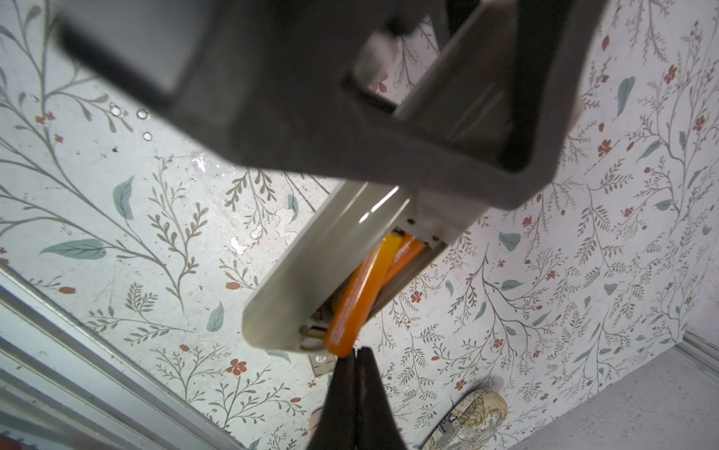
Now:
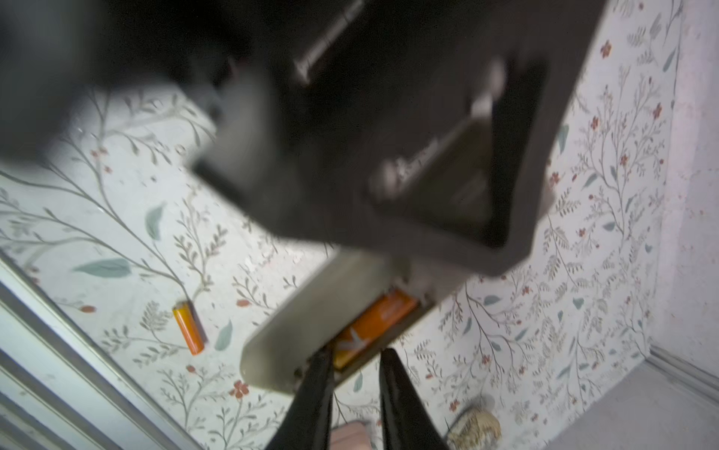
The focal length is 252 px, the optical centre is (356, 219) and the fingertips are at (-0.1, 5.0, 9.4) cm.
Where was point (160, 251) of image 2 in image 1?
[135, 231]
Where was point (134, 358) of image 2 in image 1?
[125, 338]
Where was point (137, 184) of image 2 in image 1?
[97, 156]
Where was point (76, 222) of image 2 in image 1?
[35, 199]
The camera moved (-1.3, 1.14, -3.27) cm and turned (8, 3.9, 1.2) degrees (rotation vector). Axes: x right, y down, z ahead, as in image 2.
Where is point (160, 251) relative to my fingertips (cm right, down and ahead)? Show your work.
Same point in image 1: (135, 231)
Lens distortion: small
Corrected for the turn = (135, 231) rotated by (-8, -3.9, -1.2) degrees = (99, 274)
Disparity in x = 99 − 160 = -61 px
Pixels from centre = 99 − 356 = -257 px
Depth = (focal length × move right − pixels from centre × move ahead) / disparity = (252 × (-1.3) − (-257) × (-3.27)) / (-61) = (-327.6 − 840.39) / (-61) = -1167.99 / (-61) = 19.1 cm
Right of the camera ≈ -14.9 cm
Down from the camera ≈ 2.3 cm
From the fingertips = (right, down, depth) − fingertips = (-14.9, 2.3, 19.1) − (-0.1, 5.0, 9.4) = (-14.8, -2.7, 9.7) cm
Is that point where the fingertips would close? no
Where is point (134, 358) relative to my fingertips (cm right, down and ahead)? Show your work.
Same point in image 1: (125, 338)
Lens distortion: small
Corrected for the turn = (125, 338) rotated by (-8, -3.9, -1.2) degrees = (72, 401)
Disparity in x = 72 − 134 = -62 px
Pixels from centre = 72 − 356 = -284 px
Depth = (focal length × move right − pixels from centre × move ahead) / disparity = (252 × (-1.3) − (-284) × (-3.27)) / (-62) = (-327.6 − 928.68) / (-62) = -1256.28 / (-62) = 20.3 cm
Right of the camera ≈ -18.0 cm
Down from the camera ≈ 10.6 cm
From the fingertips = (right, down, depth) − fingertips = (-18.0, 10.6, 20.3) − (-0.1, 5.0, 9.4) = (-17.9, 5.6, 10.9) cm
Is that point where the fingertips would close? no
